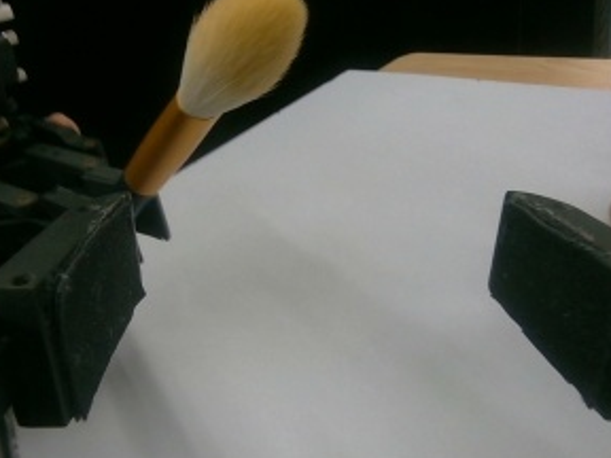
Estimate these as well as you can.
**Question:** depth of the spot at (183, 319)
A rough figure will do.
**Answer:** About 32 centimeters

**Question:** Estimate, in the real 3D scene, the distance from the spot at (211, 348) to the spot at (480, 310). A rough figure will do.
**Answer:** About 16 centimeters

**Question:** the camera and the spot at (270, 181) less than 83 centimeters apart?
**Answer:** Yes

